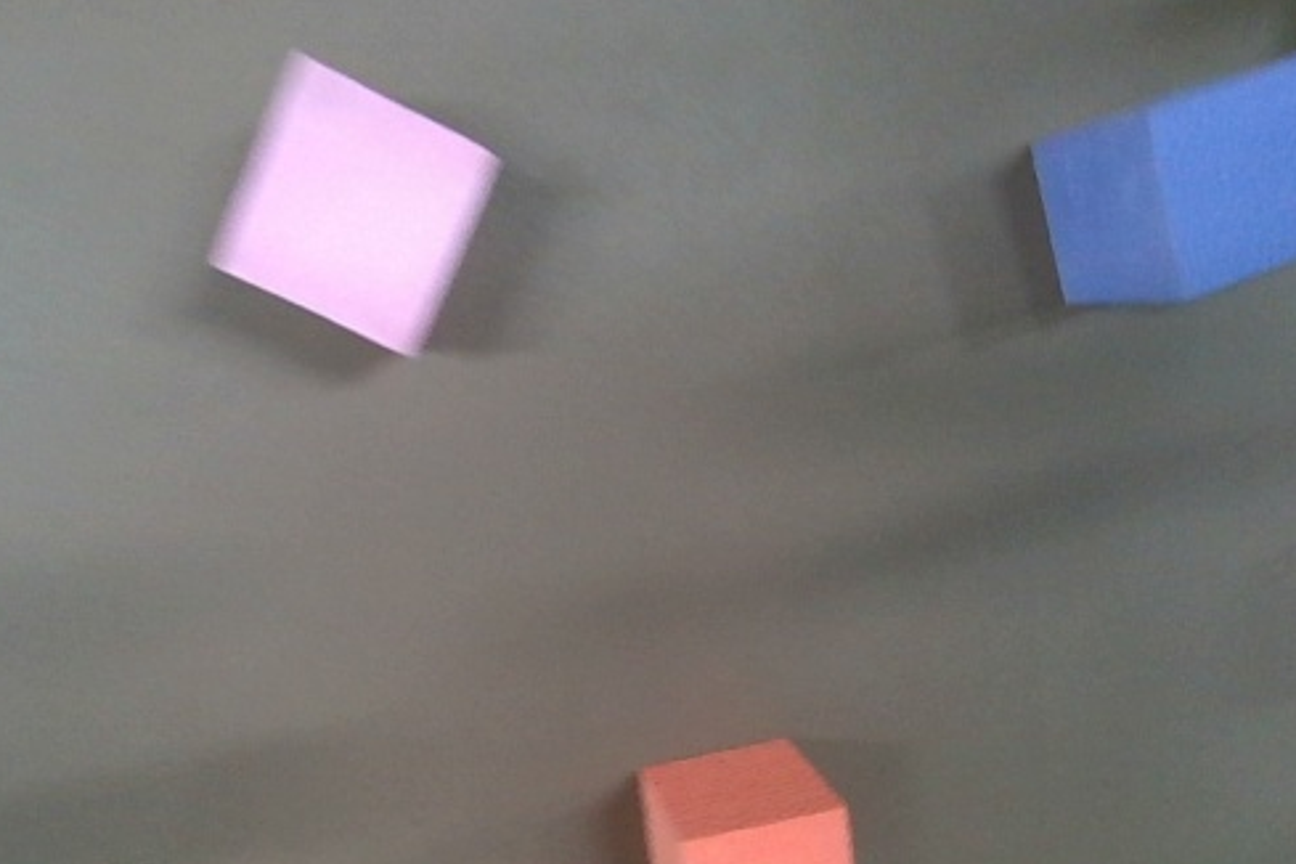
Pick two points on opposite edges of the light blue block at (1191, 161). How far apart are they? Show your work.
Physical size ≈ 6.1 cm
Edges: (1170, 95), (1230, 284)
Size in pixels = sqrt((1230 - 1170)^2 + (284 - 95)^2) = 198 px
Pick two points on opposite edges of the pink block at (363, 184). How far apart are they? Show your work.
Physical size ≈ 6.1 cm
Edges: (306, 307), (399, 108)
Size in pixels = sqrt((399 - 306)^2 + (307 - 108)^2) = 220 px
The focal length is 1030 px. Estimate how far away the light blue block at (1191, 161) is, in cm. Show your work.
Depth = focal length * physical size / size in pixels = 1030 * 6.1 / 198 = 31.7 cm
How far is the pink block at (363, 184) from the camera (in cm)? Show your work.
Depth = focal length * physical size / size in pixels = 1030 * 6.1 / 220 = 28.6 cm
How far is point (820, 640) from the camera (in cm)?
39.6
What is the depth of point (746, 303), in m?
0.36
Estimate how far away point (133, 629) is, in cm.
36.4
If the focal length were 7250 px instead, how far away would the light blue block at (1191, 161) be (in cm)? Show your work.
Depth = focal length * physical size / size in pixels = 7250 * 6.1 / 198 = 223.4 cm
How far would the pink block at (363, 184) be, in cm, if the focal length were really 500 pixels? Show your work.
Depth = focal length * physical size / size in pixels = 500 * 6.1 / 220 = 13.9 cm
